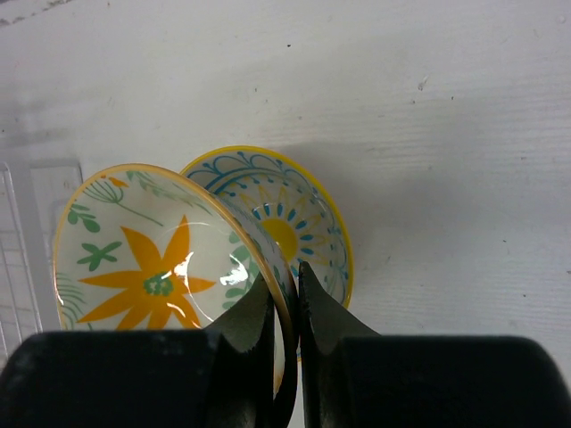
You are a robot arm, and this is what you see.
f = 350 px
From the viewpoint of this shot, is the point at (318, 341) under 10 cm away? Yes
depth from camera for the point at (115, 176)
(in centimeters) Maybe 13.7 cm.
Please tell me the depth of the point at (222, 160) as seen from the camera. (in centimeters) Looks like 18.9 cm.
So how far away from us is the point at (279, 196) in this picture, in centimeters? Maybe 21.9 cm.
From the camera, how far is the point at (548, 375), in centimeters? Roughly 3.1 cm.
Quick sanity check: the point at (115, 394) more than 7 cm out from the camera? No
